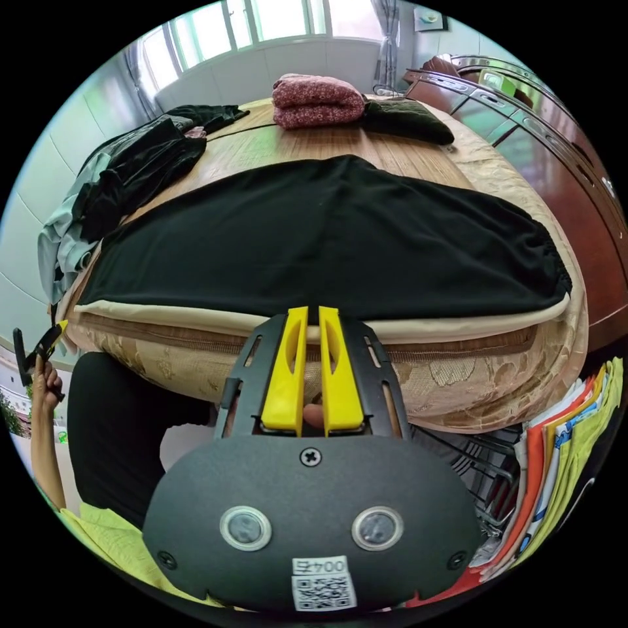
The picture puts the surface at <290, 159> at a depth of 26.9 centimetres.
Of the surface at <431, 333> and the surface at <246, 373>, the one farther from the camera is the surface at <431, 333>.
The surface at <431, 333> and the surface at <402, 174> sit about 28.5 centimetres from each other.
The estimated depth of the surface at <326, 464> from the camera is 4.2 centimetres.
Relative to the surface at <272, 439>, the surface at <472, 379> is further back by 8.6 centimetres.
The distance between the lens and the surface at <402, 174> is 24.0 centimetres.
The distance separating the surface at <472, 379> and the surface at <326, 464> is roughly 18.3 centimetres.
